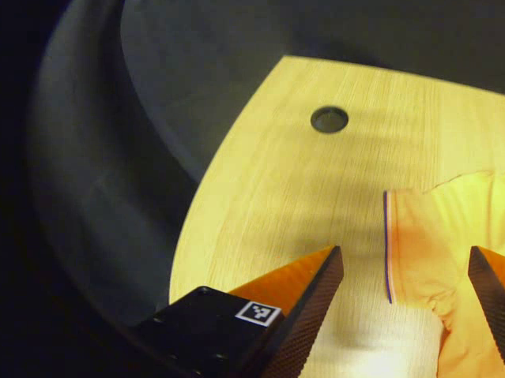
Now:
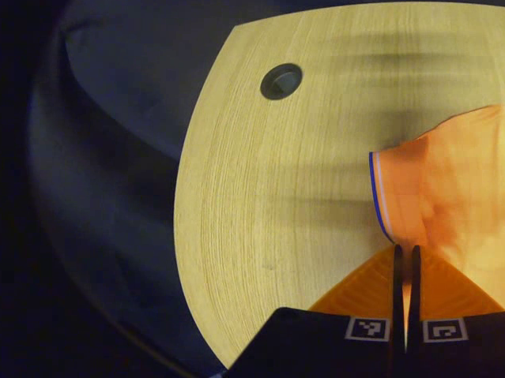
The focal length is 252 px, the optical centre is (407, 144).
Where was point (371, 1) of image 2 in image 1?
[409, 74]
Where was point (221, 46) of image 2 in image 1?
[271, 70]
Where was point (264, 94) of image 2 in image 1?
[313, 125]
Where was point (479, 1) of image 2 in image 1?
[487, 90]
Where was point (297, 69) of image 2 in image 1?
[344, 113]
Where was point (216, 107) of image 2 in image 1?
[261, 124]
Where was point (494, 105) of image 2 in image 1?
[489, 169]
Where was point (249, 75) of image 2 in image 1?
[299, 105]
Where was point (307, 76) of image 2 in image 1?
[352, 121]
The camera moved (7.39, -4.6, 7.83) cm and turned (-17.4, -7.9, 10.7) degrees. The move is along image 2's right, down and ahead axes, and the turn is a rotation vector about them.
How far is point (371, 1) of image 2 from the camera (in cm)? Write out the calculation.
Same point in image 1: (409, 74)
Lens distortion: too large to triangulate
Depth ≈ 31.3 cm
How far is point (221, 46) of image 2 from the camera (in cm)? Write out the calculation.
Same point in image 1: (271, 70)
Lens distortion: too large to triangulate
Depth ≈ 31.8 cm
